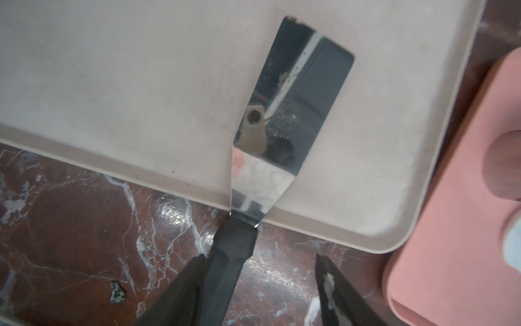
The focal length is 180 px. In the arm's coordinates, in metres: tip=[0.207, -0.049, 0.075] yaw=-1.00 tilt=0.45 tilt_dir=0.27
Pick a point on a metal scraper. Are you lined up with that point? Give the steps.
Metal scraper: pixel (306, 68)
Where the gripper would land: (250, 230)
Gap right in the image ≈ 0.044 m
Gap up in the image ≈ 0.117 m
Image right, in the arm's axes = (cos(yaw), sin(yaw)) = (cos(-1.00), sin(-1.00)) = (0.540, -0.841)
Image up, in the arm's axes = (-sin(yaw), cos(yaw)) = (0.841, 0.540)
Move = gap right × image right + gap up × image up = 0.044 × (0.540, -0.841) + 0.117 × (0.841, 0.540) = (0.122, 0.026) m
Target = tip + move = (0.207, -0.049) + (0.122, 0.026) = (0.329, -0.023) m
Distance to move = √(0.122² + 0.026²) = 0.125 m
Lined up (within 0.02 m)? 0.125 ≥ 0.02, so no
